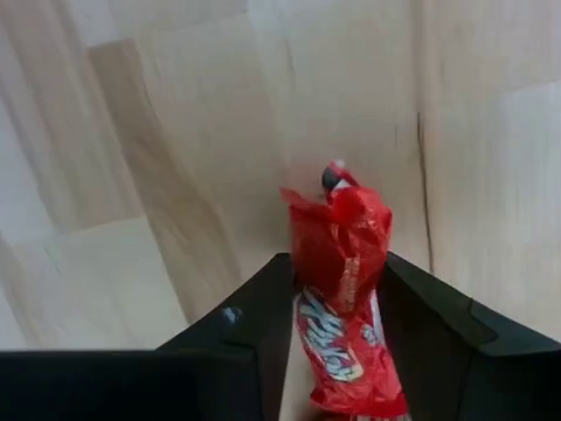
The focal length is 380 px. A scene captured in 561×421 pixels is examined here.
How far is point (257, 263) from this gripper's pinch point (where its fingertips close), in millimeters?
29

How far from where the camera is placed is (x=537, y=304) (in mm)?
122

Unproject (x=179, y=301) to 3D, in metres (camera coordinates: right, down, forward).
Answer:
(-0.033, 0.030, 0.129)

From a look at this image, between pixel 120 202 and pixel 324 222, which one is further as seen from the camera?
pixel 120 202

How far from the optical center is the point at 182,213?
0.119m

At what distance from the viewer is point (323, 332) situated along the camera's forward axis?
0.102 meters

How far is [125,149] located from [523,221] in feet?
0.400

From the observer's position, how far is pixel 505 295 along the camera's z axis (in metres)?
0.121

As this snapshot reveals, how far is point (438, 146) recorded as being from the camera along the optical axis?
10.7 cm

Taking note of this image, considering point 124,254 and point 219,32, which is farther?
point 124,254

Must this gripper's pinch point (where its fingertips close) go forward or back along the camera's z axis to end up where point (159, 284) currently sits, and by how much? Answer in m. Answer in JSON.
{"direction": "forward", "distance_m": 0.019}

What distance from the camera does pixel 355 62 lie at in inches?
3.97

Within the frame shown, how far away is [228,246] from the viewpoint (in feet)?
0.398

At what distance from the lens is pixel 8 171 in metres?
0.117

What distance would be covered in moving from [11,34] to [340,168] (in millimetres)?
95

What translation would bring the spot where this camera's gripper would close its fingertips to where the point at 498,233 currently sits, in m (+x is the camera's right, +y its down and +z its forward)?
(0.050, -0.011, 0.006)

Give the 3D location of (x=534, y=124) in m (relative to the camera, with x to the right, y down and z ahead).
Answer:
(0.073, -0.025, 0.103)

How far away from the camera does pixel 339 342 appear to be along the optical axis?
10.2cm

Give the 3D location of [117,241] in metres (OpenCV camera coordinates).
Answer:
(-0.051, 0.010, 0.123)

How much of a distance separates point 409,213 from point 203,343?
0.254 feet

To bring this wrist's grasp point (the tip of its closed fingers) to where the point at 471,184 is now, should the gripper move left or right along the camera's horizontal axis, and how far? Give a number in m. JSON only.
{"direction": "right", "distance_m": 0.039}

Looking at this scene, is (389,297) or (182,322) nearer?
(389,297)

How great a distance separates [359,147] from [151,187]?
0.206 ft

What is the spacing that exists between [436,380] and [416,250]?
5.3cm
